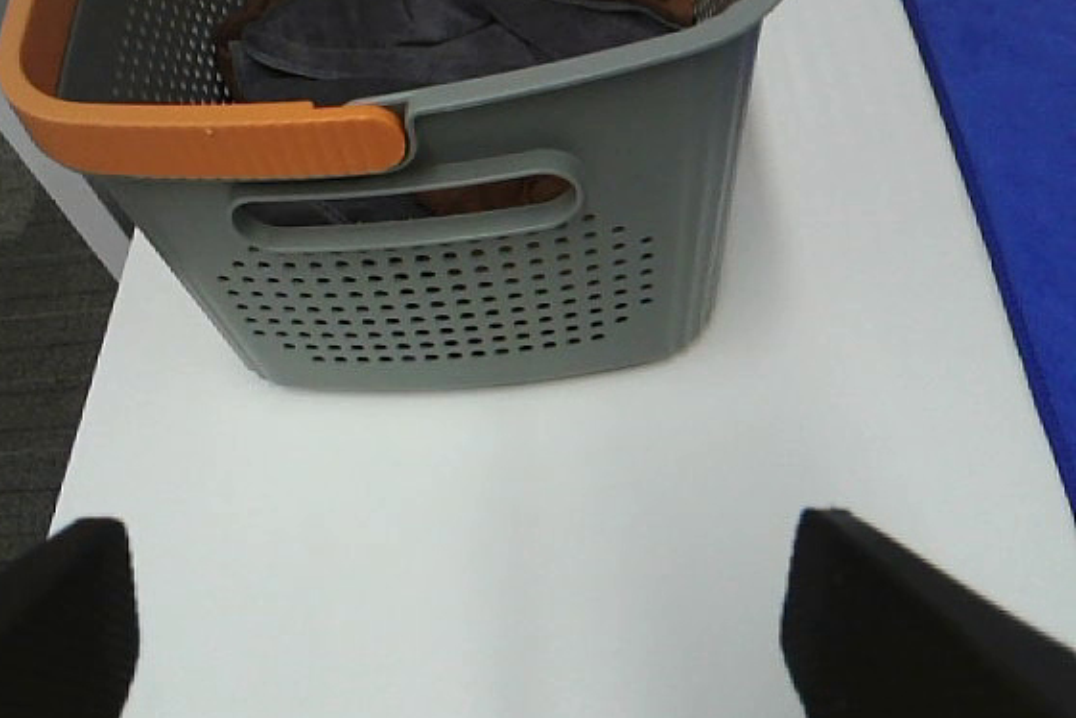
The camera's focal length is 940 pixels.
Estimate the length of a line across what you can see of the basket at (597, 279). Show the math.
Real size ≈ 22.7 cm
Edge pixels: (48, 151), (735, 151)
Size in pixels = 735 − 48 = 687 px
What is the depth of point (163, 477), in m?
0.443
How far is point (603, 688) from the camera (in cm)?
36.0
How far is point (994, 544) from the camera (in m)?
0.366
